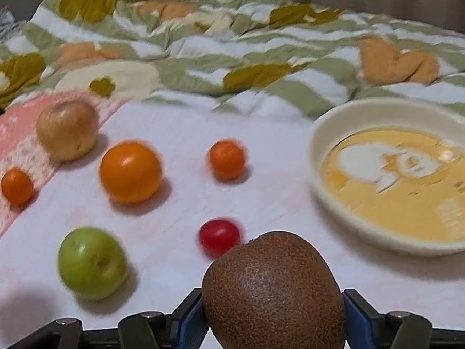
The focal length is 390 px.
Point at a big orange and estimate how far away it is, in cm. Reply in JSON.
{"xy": [130, 172], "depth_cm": 31.1}
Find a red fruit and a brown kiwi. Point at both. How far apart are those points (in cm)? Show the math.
Red fruit: at (219, 235), depth: about 28.3 cm
Brown kiwi: at (273, 307), depth: about 12.0 cm
Offset in the image plane: about 4.0 cm
Depth offset = 28.3 - 12.0 = 16.3 cm
Distance = sqrt(offset in the image plane^2 + depth offset^2) = sqrt(4.0^2 + 16.3^2) = 16.8 cm
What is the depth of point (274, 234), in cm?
14.1
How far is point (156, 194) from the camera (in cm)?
34.6
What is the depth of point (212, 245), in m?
0.283
